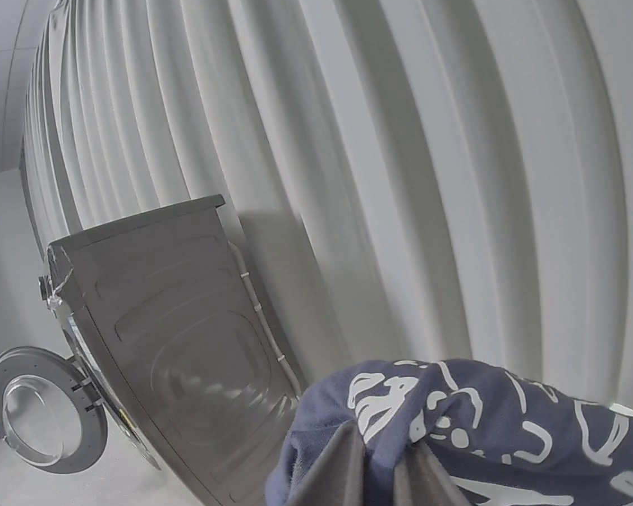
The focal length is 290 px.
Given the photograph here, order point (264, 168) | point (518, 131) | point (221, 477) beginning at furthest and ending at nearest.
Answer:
1. point (264, 168)
2. point (221, 477)
3. point (518, 131)

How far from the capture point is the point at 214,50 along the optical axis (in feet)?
2.522

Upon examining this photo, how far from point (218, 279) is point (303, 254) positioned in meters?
0.252

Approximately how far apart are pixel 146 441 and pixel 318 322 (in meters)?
0.559

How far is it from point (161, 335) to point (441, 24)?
817 millimetres

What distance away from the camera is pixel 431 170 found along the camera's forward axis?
0.584 meters

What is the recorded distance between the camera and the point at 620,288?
1.301ft

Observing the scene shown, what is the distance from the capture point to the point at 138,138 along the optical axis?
1124 mm

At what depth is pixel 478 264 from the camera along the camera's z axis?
0.553m

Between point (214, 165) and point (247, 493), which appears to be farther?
point (214, 165)

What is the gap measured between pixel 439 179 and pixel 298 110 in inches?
15.13

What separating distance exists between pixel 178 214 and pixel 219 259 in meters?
0.146

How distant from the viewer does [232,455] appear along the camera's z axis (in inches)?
23.80

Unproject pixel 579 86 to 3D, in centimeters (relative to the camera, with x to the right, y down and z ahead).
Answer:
(44.0, -30.7, 33.8)

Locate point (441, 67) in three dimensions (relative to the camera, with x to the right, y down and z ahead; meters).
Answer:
(0.217, -0.351, 0.457)

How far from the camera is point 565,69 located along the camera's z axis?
13.39 inches

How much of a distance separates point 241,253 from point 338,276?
295mm

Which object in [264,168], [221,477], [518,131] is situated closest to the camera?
[518,131]

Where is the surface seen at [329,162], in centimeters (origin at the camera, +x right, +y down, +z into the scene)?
(2.8, -22.8, 72.1)

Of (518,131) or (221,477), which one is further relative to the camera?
(221,477)

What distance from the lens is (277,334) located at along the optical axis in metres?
0.864

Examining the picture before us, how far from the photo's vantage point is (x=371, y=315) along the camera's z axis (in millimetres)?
783

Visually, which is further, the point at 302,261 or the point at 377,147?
the point at 302,261
